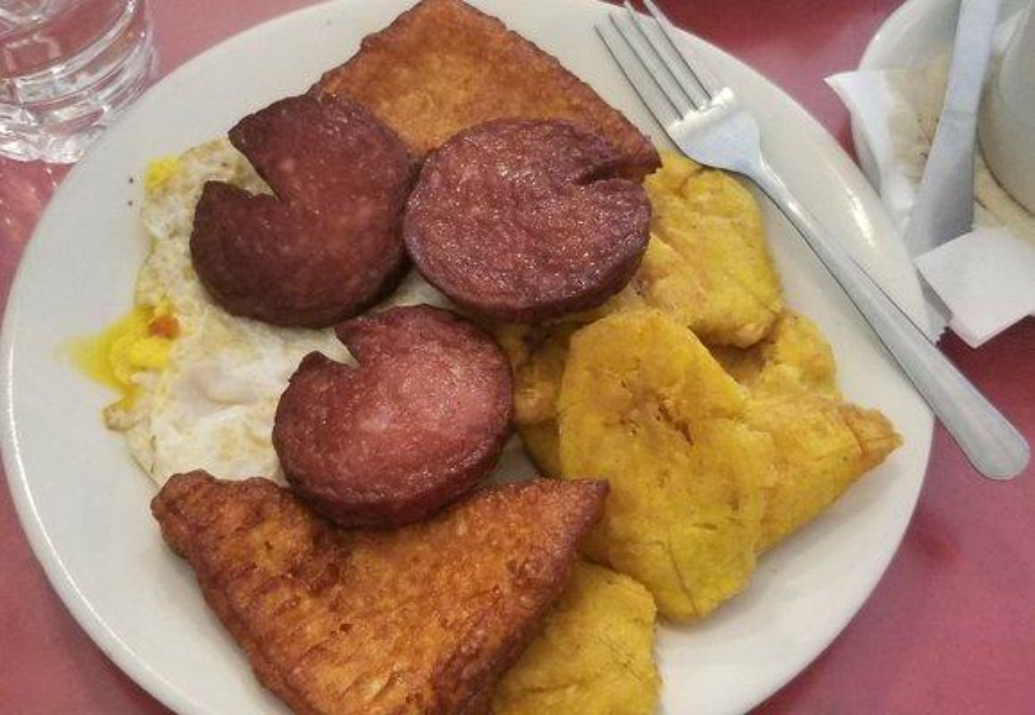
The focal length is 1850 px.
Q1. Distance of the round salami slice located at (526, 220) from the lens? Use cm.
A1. 50.2 centimeters

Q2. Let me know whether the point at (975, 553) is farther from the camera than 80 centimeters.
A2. no

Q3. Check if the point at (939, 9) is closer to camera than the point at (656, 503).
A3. no

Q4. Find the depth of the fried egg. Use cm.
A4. 51.1 centimeters

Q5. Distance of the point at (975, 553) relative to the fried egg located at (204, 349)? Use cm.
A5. 22.7 centimeters

